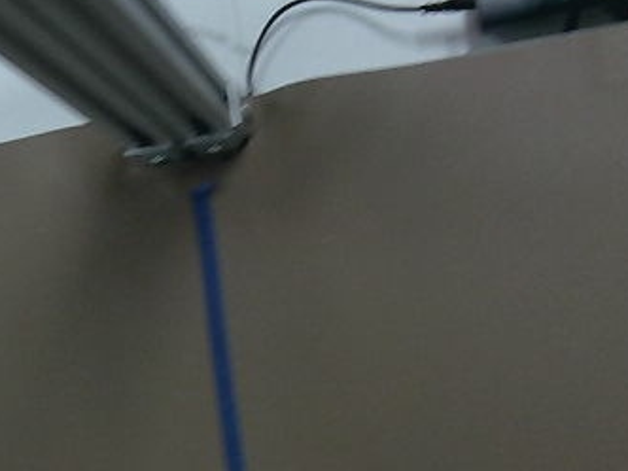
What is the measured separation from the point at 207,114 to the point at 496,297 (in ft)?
0.546

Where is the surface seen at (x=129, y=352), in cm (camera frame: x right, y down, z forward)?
(-10.0, 6.4, 46.6)

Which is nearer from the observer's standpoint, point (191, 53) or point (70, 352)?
point (191, 53)

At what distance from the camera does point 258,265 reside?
0.462 metres

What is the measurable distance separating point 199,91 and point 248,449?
0.183 metres

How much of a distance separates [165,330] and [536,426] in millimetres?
192

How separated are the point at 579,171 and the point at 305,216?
0.135m

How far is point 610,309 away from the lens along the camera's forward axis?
427 mm

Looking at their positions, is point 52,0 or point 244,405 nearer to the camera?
point 52,0

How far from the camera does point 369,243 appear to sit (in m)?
0.454

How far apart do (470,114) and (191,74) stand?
149 mm

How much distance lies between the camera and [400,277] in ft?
1.469

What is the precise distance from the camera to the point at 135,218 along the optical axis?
480 millimetres

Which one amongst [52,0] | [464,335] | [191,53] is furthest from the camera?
[464,335]

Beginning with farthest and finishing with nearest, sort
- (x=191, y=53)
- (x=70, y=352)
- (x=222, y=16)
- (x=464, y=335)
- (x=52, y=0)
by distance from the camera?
(x=222, y=16) > (x=70, y=352) > (x=464, y=335) > (x=191, y=53) > (x=52, y=0)

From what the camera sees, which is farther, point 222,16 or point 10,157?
point 222,16

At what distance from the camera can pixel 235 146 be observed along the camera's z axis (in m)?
0.468

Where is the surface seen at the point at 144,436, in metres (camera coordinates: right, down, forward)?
(-0.090, 0.107, 0.456)

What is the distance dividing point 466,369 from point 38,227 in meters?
0.248

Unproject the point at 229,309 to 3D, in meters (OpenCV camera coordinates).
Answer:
(-0.045, 0.039, 0.460)

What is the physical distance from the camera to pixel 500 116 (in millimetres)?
453

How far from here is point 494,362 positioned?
1.417ft

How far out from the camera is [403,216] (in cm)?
45.3
